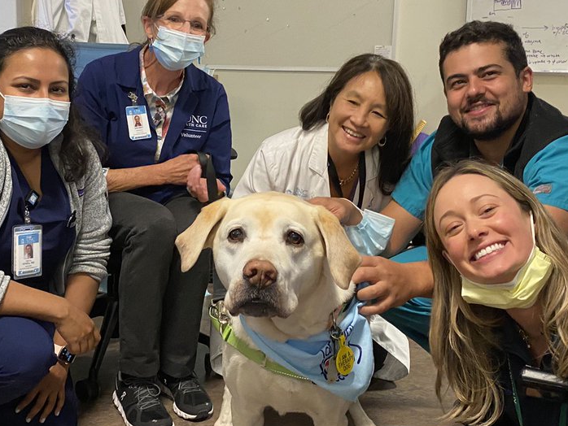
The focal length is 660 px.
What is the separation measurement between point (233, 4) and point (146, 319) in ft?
7.84

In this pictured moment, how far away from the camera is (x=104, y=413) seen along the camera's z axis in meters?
2.20

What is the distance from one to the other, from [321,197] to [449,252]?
755 millimetres

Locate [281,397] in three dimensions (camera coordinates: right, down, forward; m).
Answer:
(-0.01, 0.42, 1.52)

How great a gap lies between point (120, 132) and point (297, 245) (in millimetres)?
1176

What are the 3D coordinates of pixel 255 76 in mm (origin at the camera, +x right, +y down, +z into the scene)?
(-180, -843, 4019)

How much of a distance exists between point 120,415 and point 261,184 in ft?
2.95

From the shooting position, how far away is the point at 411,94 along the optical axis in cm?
218

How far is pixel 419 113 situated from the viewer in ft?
13.2

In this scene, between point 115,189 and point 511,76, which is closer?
point 511,76

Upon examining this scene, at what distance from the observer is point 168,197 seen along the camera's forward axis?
7.83 feet

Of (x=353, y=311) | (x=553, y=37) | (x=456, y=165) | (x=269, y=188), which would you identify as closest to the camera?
(x=456, y=165)

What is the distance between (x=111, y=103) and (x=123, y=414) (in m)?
1.07

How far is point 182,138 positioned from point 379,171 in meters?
0.74

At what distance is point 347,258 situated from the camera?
143 cm

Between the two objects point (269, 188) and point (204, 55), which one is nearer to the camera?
point (269, 188)

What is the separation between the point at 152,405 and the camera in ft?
6.94

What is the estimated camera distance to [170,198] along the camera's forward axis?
239cm

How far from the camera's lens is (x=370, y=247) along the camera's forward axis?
206cm

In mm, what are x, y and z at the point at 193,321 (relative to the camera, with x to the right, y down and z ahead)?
(-315, 373, 2277)

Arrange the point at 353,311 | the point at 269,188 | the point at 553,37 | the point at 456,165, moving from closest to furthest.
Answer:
the point at 456,165 → the point at 353,311 → the point at 269,188 → the point at 553,37

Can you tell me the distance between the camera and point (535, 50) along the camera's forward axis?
391 cm

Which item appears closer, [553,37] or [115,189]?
[115,189]
